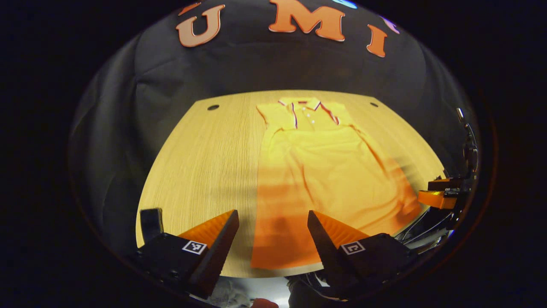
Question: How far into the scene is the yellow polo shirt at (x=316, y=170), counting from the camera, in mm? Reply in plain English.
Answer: The estimated depth of the yellow polo shirt at (x=316, y=170) from the camera is 296 mm.

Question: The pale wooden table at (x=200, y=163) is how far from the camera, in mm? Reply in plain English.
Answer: In camera coordinates, the pale wooden table at (x=200, y=163) has a depth of 322 mm.

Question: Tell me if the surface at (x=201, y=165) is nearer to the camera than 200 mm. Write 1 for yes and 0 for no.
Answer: 0

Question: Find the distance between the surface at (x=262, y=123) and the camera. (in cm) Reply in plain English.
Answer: The surface at (x=262, y=123) has a depth from the camera of 44.8 cm.

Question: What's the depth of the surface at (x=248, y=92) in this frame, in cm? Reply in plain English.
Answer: Looking through the camera, the surface at (x=248, y=92) is about 69.2 cm away.

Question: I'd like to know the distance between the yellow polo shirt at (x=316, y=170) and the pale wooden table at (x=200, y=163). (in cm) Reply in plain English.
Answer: Measured in 3D, the distance from the yellow polo shirt at (x=316, y=170) to the pale wooden table at (x=200, y=163) is 28.8 cm.

